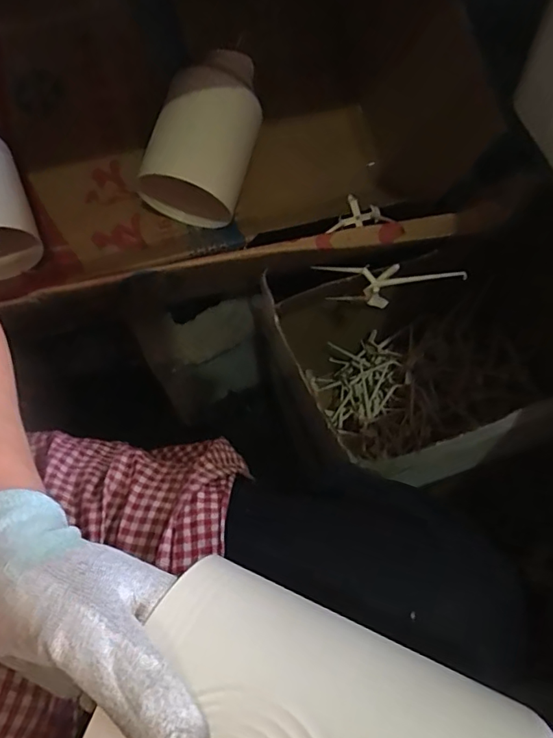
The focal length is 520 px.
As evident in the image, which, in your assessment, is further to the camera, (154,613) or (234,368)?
(234,368)

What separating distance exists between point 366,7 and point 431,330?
45.4 centimetres

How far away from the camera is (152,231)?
0.788 m

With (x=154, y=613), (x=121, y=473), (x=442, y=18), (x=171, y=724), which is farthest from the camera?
(x=442, y=18)

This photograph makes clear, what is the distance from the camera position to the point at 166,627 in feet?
0.706

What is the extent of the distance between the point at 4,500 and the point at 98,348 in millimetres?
697

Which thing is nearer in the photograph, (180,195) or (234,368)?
(180,195)

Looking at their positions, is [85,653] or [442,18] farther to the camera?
[442,18]

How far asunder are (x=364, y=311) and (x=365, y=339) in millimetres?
56

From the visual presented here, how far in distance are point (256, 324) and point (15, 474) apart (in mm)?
502

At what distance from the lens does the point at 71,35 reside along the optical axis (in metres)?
0.798

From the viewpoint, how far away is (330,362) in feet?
2.806

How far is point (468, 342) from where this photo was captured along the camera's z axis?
80.0 centimetres

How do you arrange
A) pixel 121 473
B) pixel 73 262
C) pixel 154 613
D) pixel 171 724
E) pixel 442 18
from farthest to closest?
pixel 73 262 > pixel 442 18 > pixel 121 473 > pixel 154 613 > pixel 171 724

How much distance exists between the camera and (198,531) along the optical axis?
33.5 centimetres

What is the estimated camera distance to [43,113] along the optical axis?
81.3 cm

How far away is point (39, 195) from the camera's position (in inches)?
31.81

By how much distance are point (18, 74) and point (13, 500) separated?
2.682ft

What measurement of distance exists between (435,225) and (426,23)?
1.022 feet

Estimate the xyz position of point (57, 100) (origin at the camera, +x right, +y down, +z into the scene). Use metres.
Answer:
(-0.341, -0.418, 0.811)

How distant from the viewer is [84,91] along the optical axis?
2.651 feet

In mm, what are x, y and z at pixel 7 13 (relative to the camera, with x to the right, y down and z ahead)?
(-407, -536, 787)

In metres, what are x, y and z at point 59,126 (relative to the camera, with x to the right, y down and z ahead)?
(-0.339, -0.379, 0.813)
